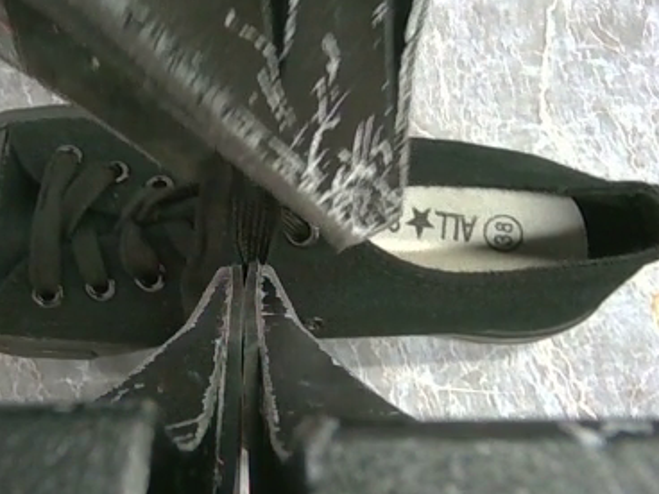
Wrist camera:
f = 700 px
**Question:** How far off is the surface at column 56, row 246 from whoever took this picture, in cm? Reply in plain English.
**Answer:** Estimated at 20.6 centimetres.

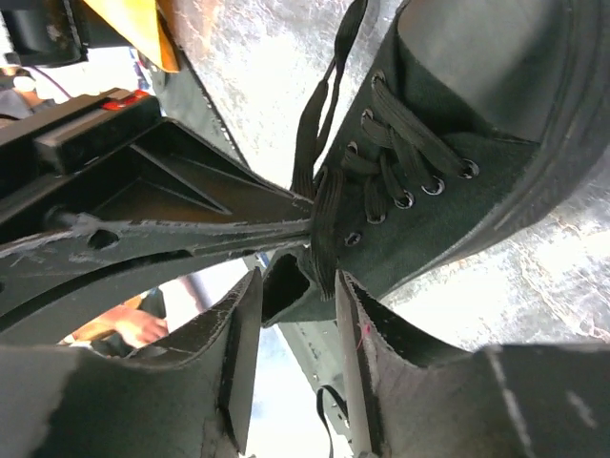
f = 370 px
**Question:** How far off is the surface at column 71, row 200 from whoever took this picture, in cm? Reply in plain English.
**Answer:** Estimated at 13.0 centimetres.

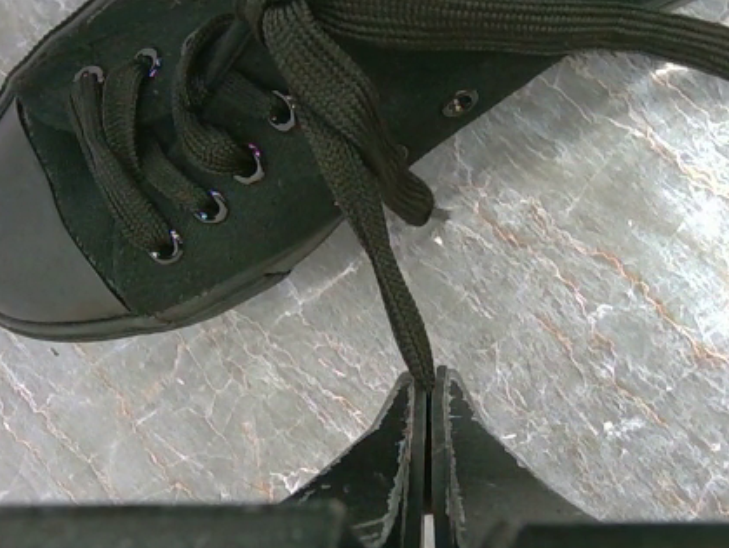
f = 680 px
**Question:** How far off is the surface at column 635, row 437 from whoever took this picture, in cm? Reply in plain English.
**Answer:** Estimated at 17.8 centimetres.

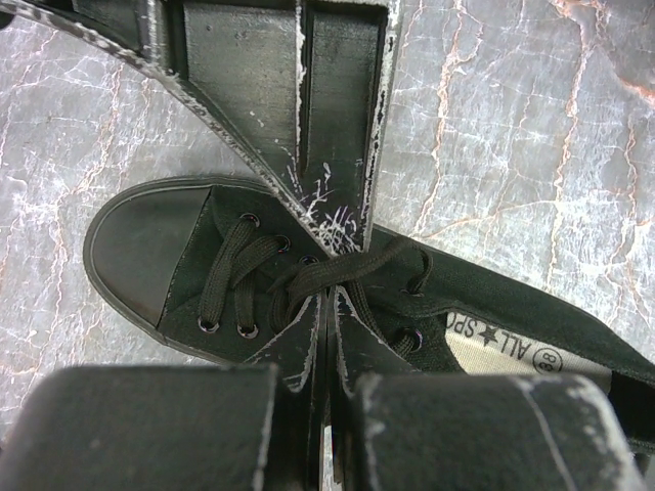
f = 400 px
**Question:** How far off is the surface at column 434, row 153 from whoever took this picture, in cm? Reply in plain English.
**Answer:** Estimated at 22.0 centimetres.

